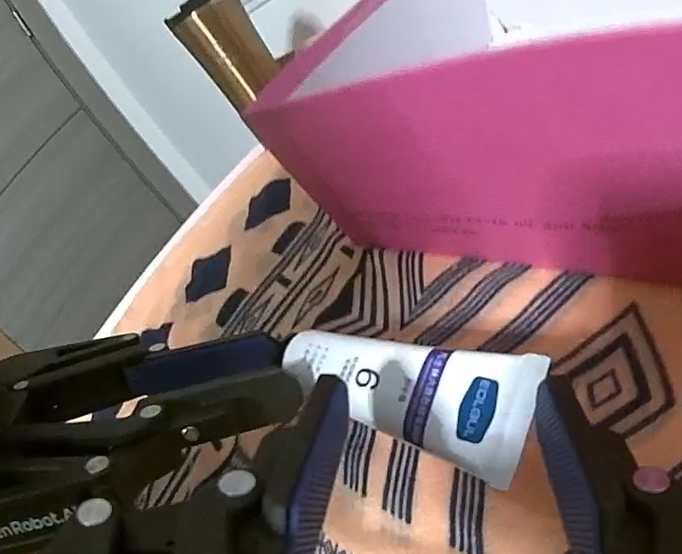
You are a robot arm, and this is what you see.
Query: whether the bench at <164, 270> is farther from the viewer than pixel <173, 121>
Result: nope
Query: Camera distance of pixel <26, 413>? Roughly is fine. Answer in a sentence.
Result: In camera coordinates, pixel <26, 413> has a depth of 15 cm.
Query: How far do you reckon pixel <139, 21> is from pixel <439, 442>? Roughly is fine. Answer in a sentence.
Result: Pixel <439, 442> lies at a distance from pixel <139, 21> of about 110 cm.
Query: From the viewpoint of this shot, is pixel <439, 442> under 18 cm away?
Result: yep
